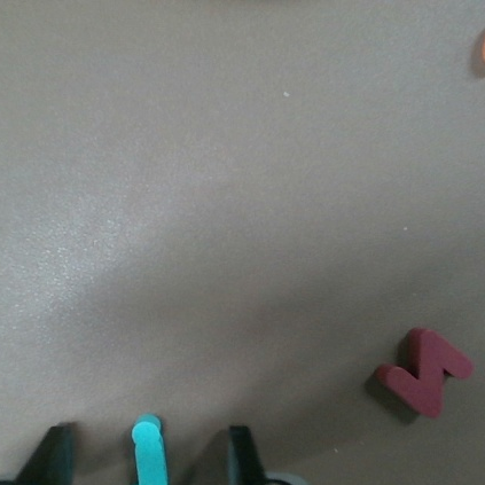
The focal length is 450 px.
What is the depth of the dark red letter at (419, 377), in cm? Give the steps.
Actual size ≈ 2.6 cm
Edges: (401, 400), (448, 342)
Size in pixels = √((448 − 401)² + (400 − 342)²) = 75 px
Depth = focal length × actual size / size in pixels = 450 × 2.6 / 75 = 15.6 cm
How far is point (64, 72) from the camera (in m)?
0.16
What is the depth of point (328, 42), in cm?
15.5
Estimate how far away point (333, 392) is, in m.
0.16
